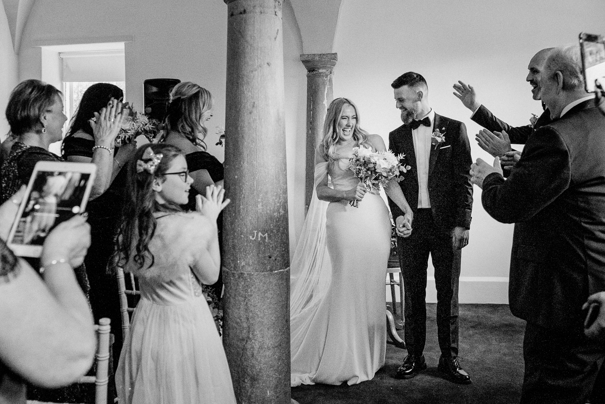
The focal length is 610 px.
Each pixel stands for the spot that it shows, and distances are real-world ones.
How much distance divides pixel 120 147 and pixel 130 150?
26cm

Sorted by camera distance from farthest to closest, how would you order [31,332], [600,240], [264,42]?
[264,42] → [600,240] → [31,332]

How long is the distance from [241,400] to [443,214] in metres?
2.18

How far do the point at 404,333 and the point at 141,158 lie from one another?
3.57 metres

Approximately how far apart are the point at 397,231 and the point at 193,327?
245 cm

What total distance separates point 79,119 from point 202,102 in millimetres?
680

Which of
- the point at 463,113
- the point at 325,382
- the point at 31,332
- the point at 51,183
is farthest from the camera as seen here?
the point at 463,113

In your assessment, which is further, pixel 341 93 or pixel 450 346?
pixel 341 93

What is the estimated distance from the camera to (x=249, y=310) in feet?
10.3

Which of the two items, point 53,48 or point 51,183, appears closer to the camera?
point 51,183

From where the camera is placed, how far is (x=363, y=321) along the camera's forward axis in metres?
4.59

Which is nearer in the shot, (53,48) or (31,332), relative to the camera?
(31,332)

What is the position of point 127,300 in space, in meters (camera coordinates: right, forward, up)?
(-0.85, 3.00, -0.48)

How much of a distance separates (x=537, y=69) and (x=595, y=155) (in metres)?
0.83

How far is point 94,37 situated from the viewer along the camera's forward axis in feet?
26.4

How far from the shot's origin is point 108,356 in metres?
1.96

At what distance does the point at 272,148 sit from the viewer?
314 cm

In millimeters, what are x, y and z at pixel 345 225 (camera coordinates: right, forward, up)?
(327, 4613, -173)

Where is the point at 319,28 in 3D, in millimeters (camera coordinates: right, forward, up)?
(200, 7249, 2059)

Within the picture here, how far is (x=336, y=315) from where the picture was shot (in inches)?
180

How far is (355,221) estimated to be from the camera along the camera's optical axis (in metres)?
4.62

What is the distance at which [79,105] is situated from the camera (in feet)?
11.1

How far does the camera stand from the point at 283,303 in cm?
322
